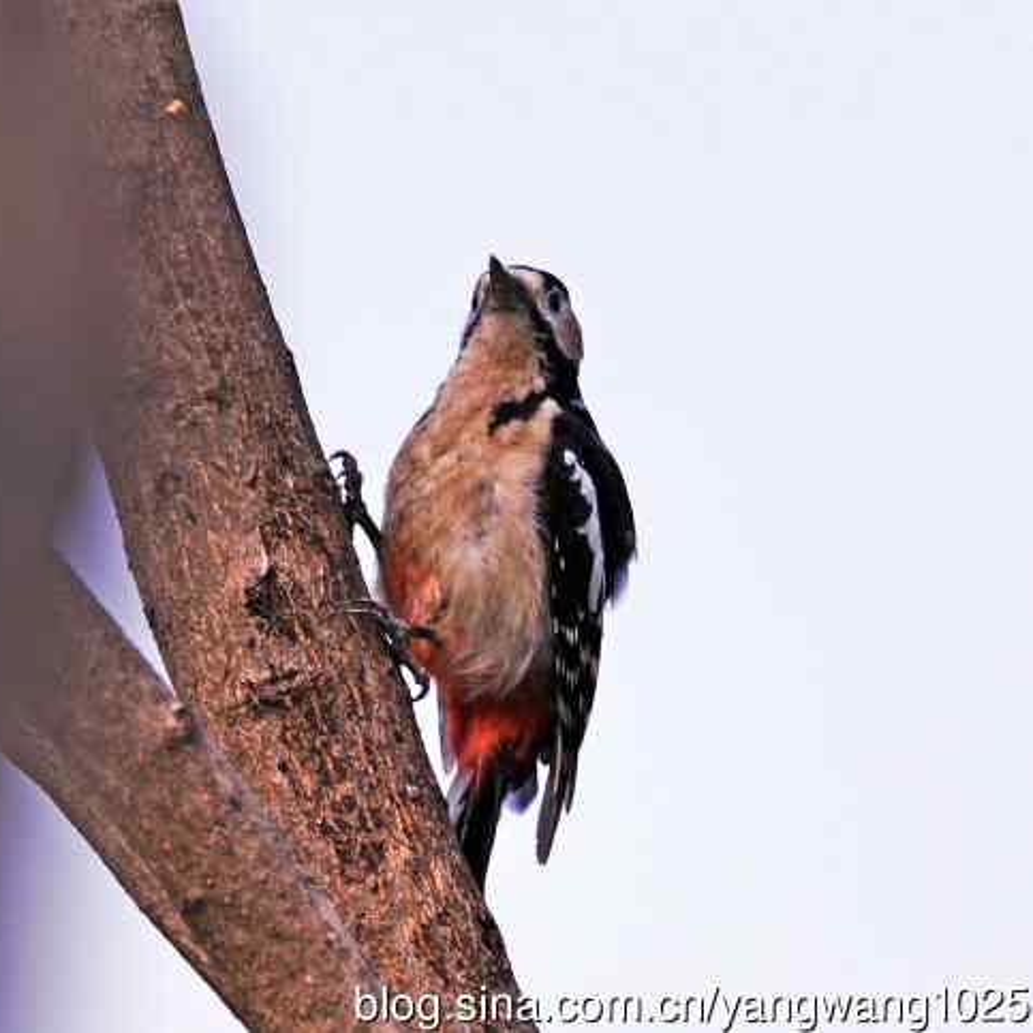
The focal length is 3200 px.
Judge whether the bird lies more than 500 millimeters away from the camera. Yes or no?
Yes.
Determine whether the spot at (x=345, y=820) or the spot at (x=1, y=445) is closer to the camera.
The spot at (x=1, y=445).
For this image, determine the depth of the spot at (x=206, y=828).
731 millimeters.
